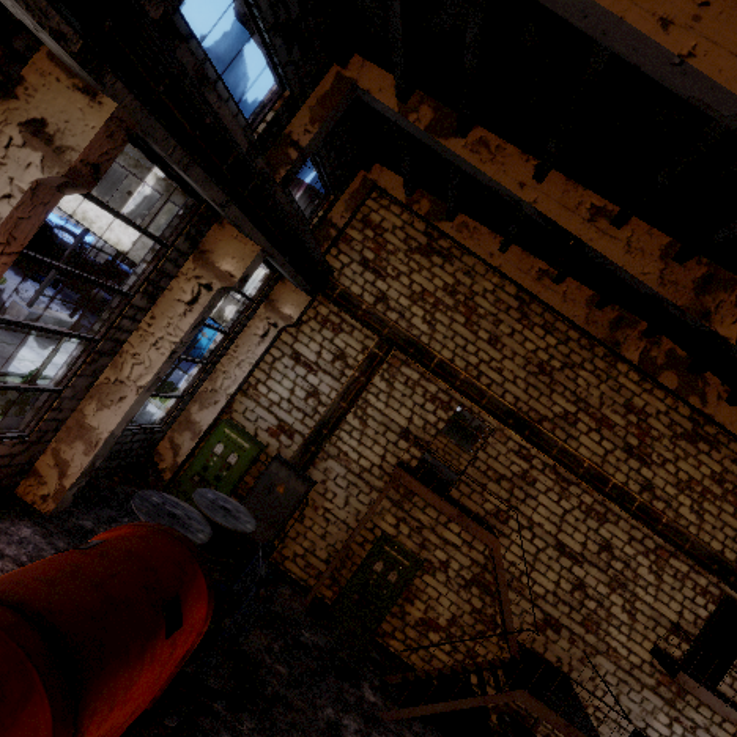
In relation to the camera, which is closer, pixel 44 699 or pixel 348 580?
pixel 44 699

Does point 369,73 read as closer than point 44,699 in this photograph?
No

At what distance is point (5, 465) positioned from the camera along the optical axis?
929cm

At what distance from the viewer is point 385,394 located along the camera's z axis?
14.1 metres

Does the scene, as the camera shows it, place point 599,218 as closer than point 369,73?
Yes

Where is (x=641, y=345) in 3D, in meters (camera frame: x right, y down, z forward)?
(7.43, -0.61, 12.99)

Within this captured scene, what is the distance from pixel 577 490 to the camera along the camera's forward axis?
43.5ft

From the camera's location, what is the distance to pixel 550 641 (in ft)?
42.7

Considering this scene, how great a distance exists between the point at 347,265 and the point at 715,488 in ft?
39.2

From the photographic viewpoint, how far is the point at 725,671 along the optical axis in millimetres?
12496

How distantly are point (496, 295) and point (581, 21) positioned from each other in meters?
8.95

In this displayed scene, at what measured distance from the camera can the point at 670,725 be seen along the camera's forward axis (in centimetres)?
1248

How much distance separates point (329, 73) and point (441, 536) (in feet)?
36.9

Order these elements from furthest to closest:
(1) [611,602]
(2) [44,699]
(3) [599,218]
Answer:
(1) [611,602] → (3) [599,218] → (2) [44,699]

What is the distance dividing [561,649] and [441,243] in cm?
1164

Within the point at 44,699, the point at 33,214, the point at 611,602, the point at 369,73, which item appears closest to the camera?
the point at 44,699

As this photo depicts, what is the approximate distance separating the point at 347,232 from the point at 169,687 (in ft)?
36.9

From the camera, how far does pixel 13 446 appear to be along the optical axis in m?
9.15

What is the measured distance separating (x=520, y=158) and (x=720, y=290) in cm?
449

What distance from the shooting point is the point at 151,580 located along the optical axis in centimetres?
643

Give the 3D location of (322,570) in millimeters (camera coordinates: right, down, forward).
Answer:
(-1206, 5562, 13866)

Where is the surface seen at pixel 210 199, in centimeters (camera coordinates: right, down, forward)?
(-233, -253, 792)

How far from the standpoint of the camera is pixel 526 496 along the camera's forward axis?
43.9ft
